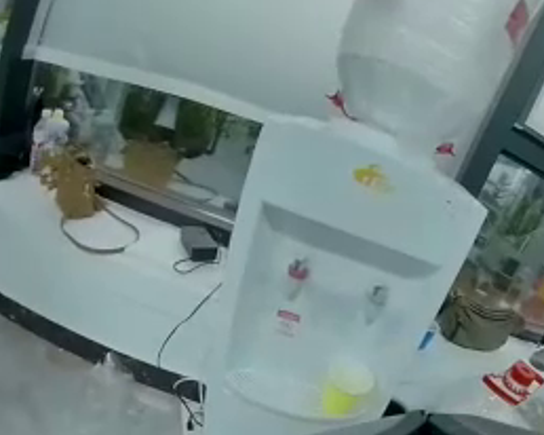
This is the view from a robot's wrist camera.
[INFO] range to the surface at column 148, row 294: 86.1cm
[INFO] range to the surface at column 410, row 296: 40.9cm
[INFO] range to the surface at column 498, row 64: 36.0cm
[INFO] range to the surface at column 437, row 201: 35.2cm
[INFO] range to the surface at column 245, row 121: 108.4cm
